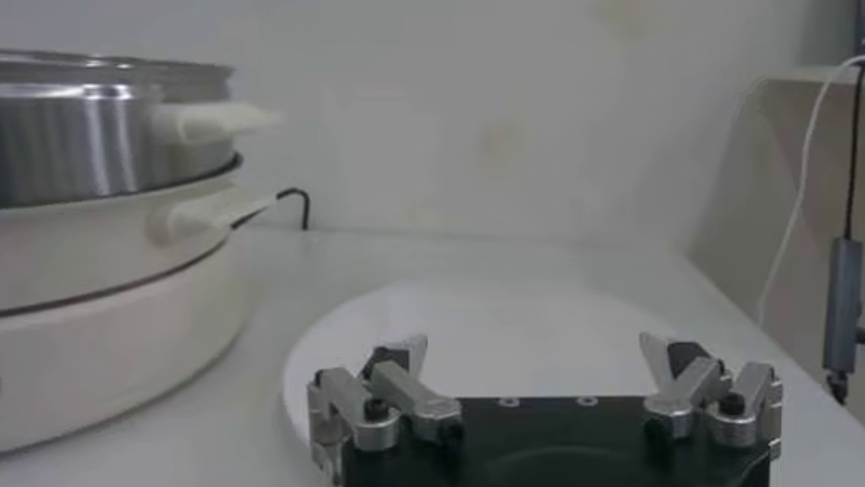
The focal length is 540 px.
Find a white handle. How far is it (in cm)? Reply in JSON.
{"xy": [187, 123], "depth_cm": 32.7}
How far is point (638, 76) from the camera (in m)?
0.700
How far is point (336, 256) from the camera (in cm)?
65.7
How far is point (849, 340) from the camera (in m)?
0.472
